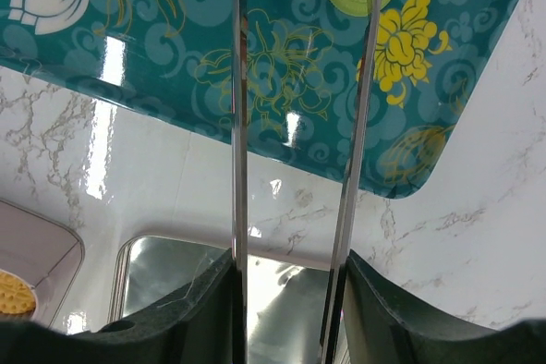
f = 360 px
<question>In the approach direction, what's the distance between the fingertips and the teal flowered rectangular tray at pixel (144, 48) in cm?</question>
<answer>11.4</answer>
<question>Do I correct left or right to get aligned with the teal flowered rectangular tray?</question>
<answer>left</answer>
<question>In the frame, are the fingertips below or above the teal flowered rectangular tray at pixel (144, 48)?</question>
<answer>below</answer>
